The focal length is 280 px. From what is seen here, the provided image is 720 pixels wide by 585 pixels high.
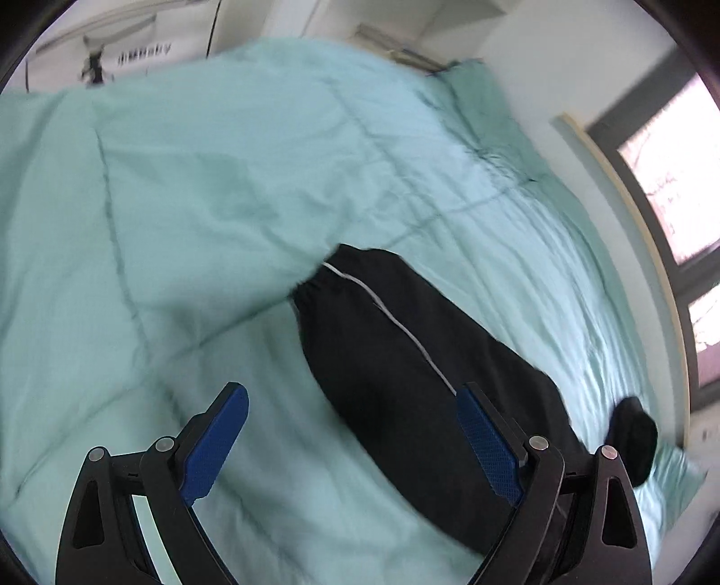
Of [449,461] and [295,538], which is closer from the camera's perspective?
[295,538]

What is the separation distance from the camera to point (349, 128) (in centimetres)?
33.3

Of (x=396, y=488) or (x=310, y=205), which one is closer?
(x=396, y=488)

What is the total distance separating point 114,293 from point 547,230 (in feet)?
2.365

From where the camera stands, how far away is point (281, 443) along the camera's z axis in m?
0.163

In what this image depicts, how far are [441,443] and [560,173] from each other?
0.763 metres

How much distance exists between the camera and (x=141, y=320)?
0.481 ft

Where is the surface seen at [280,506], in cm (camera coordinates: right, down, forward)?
(-4.9, 13.2, 14.4)

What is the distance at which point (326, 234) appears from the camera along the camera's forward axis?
0.804 feet

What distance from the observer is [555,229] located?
0.517 metres

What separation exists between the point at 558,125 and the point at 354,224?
0.703 meters

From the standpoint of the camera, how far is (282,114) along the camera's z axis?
0.286 m

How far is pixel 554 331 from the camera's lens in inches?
14.23

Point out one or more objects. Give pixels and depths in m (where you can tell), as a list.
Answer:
- window [665,170]
- quilt [180,180]: 0.195 m

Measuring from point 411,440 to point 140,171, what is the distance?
33.2cm

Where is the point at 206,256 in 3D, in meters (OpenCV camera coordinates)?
(-0.110, -0.037, 0.185)

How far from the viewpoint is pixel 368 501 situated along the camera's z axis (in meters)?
0.171

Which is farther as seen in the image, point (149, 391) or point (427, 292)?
point (427, 292)
